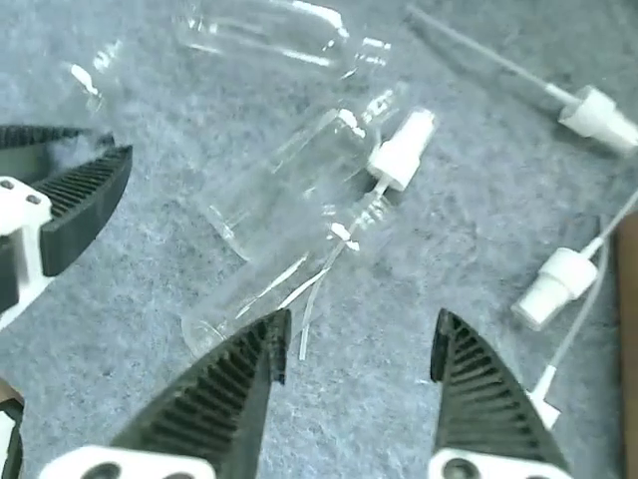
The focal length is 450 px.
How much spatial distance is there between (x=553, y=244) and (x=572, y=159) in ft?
0.169

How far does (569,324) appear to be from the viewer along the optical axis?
0.239 meters

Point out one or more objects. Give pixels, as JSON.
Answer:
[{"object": "box", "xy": [630, 359]}]

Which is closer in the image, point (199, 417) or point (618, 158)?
point (199, 417)

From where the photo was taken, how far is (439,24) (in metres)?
0.269

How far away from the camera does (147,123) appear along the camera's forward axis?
0.836 ft

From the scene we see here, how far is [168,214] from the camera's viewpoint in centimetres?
24.6

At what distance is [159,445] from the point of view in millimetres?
80

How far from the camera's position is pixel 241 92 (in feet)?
0.849

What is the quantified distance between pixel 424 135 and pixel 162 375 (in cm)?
18.5

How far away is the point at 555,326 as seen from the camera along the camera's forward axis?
9.39 inches

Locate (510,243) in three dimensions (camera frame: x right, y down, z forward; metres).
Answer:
(0.098, 0.002, 0.246)

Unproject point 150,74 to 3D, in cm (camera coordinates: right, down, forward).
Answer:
(-10.4, -9.5, 26.0)

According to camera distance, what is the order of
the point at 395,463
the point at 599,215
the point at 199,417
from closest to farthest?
the point at 199,417
the point at 395,463
the point at 599,215

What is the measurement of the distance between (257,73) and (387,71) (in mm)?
75

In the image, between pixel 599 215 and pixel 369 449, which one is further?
pixel 599 215

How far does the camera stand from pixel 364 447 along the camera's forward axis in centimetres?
22.6

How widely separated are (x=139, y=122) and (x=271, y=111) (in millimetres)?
75
